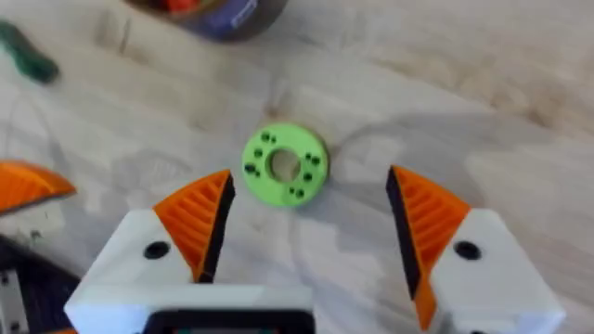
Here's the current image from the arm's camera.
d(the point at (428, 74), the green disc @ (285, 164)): 6.6 inches
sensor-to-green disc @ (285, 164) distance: 14.1 inches
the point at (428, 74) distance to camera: 13.1 inches
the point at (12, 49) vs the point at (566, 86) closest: the point at (566, 86)
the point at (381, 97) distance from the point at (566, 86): 6.5 inches
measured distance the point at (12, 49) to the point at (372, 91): 16.5 inches
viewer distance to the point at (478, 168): 12.9 inches
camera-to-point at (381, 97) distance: 13.5 inches
